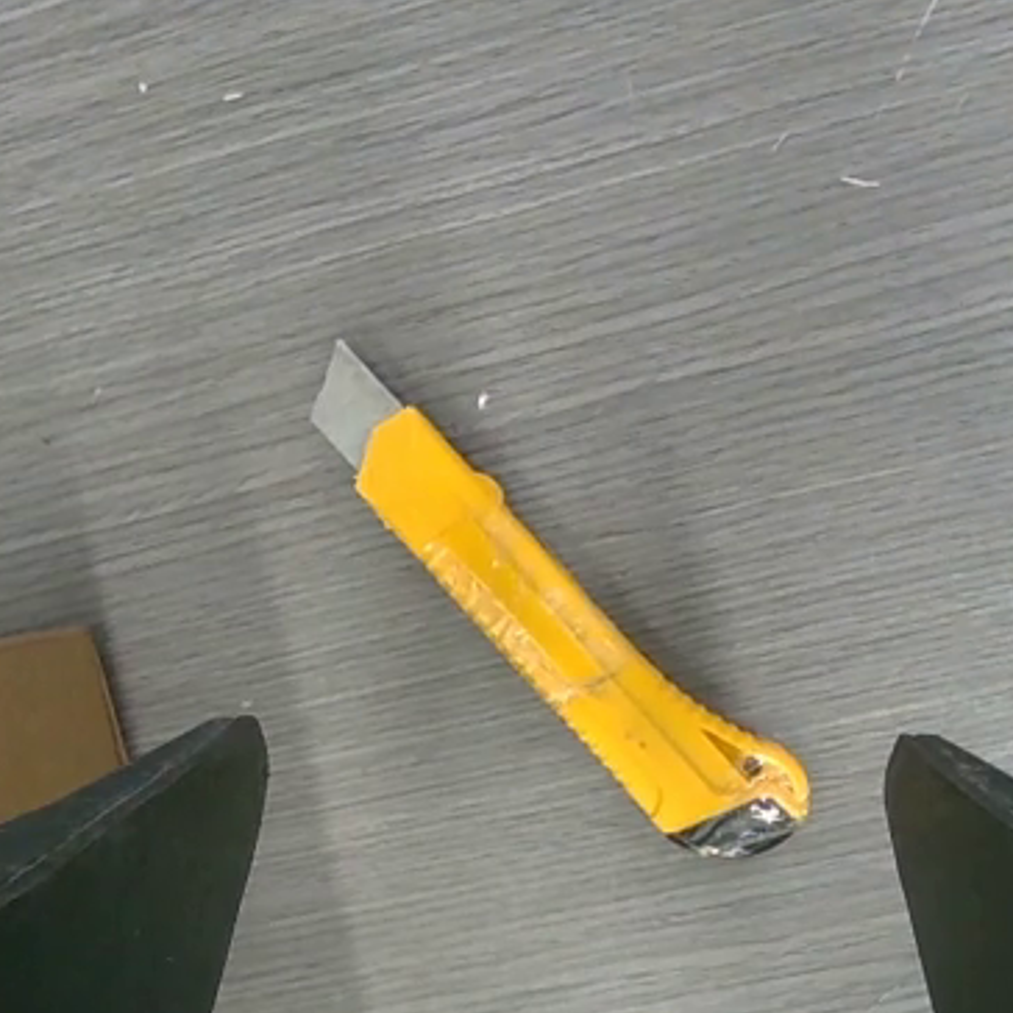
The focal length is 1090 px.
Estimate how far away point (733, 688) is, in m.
0.249
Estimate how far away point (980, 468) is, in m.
0.240
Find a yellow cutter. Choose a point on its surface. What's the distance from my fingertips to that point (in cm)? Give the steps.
Where the fingertips would meet: pixel (568, 762), depth ≈ 14.9 cm
Yellow cutter: pixel (716, 786), depth ≈ 24.0 cm
Ahead = object depth − fingertip depth = 24.0 − 14.9 = 9.1 cm
Right of the fingertips ≈ 3.1 cm
Down from the fingertips ≈ 1.6 cm
Straight-line distance = √(ahead² + right² + down²) = √(9.1² + 3.1² + 1.6²) = 9.7 cm
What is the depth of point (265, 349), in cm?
25.3
